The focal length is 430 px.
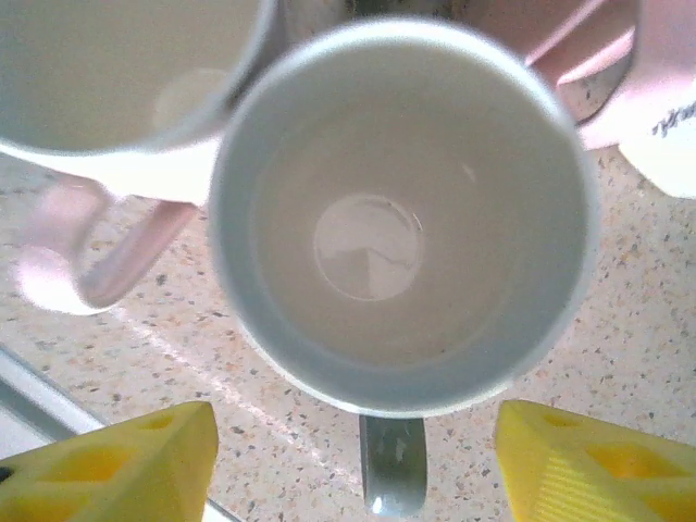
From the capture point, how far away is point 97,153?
8.5 cm

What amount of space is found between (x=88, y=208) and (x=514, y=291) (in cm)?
10.3

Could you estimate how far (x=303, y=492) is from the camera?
18.3 centimetres

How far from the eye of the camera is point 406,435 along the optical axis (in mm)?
100

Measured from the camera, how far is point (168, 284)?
184 millimetres

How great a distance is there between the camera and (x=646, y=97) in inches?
3.77

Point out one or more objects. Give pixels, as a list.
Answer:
- grey mug (402, 218)

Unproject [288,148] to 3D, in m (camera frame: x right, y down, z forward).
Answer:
(-0.015, -0.029, 0.107)

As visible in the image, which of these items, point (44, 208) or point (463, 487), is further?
point (463, 487)

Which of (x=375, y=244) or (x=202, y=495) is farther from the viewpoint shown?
(x=375, y=244)

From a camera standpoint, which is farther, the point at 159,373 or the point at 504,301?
the point at 159,373

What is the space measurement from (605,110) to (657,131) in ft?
0.261

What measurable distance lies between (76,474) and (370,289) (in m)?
0.124

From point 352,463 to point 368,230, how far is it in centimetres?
10.1

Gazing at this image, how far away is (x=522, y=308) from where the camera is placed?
0.309 ft

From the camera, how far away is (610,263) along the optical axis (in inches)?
7.54

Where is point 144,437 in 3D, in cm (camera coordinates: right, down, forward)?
(-3.6, 3.0, 7.3)

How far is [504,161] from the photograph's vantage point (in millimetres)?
105
